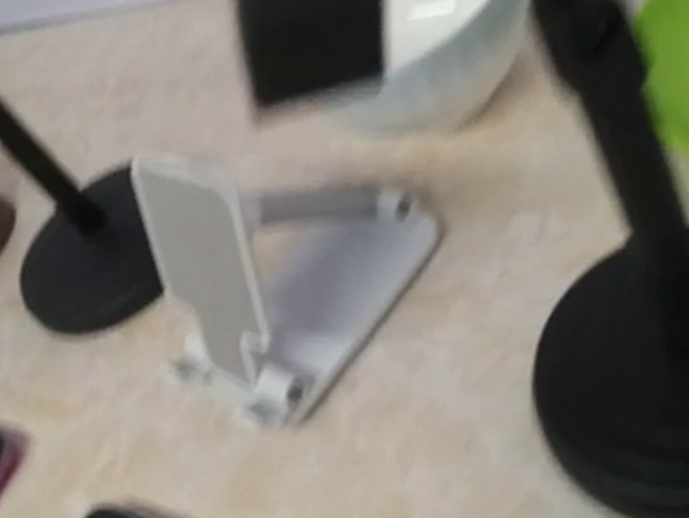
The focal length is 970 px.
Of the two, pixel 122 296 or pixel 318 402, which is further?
pixel 122 296

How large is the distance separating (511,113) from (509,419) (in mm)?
162

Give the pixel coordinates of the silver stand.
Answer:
[273,277]

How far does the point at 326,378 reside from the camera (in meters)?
0.370

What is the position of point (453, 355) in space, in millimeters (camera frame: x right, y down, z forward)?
(40, 35, 356)

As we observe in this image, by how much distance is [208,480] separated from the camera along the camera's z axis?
368 mm

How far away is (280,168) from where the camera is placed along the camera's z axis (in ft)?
1.594

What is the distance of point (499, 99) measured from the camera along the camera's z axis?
443 mm

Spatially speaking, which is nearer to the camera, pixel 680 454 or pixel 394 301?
pixel 680 454

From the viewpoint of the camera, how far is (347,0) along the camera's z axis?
0.156m

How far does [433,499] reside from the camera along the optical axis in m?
0.318

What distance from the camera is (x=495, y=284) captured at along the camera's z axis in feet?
1.213

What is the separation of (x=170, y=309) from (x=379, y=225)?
10.9 cm

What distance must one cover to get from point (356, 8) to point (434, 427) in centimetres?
20.9

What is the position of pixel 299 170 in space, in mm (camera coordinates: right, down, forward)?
(-22, -44, 477)

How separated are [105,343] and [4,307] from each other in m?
0.100

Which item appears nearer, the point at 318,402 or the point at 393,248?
the point at 318,402

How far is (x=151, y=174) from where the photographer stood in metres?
0.350
